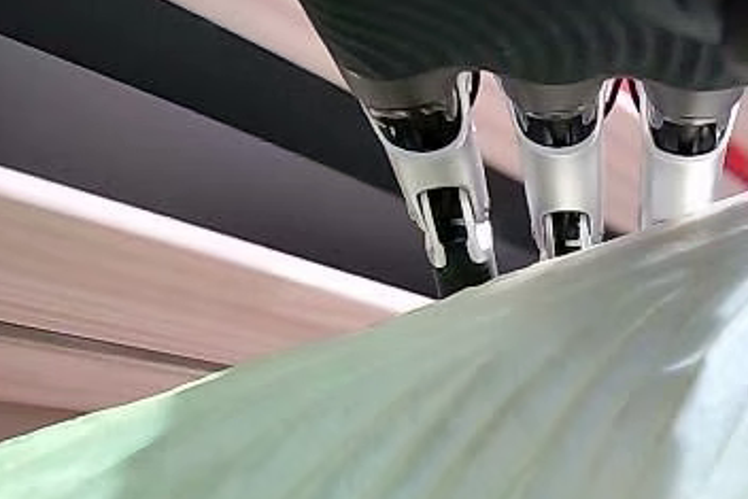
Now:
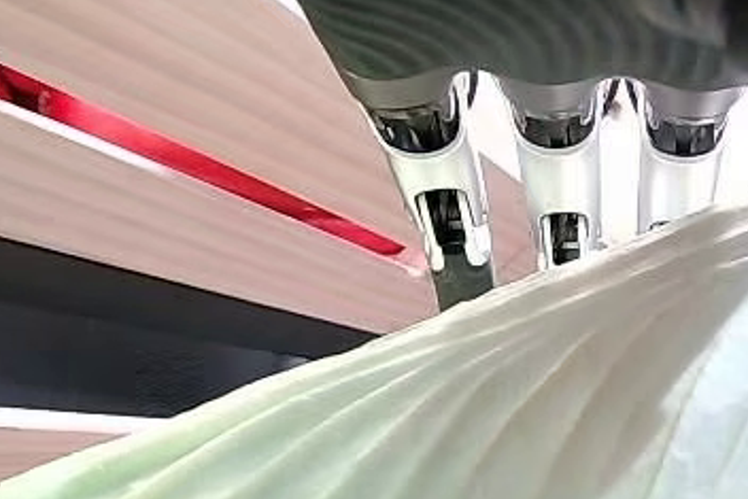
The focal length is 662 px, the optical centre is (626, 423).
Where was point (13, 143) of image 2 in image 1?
hidden
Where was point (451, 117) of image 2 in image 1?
on the gripper
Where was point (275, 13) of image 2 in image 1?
out of view
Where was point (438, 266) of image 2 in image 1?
on the gripper
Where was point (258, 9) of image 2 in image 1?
out of view
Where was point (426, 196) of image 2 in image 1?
on the gripper
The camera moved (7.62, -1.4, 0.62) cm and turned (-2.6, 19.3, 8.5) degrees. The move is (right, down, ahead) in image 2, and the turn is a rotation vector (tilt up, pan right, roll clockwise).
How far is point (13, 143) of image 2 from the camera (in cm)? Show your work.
Match in image 1: hidden, so can't triangulate
Depth ≈ 23.0 cm
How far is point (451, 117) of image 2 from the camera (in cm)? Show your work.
Match in image 1: it moves with the camera, so can't triangulate
Depth ≈ 11.7 cm
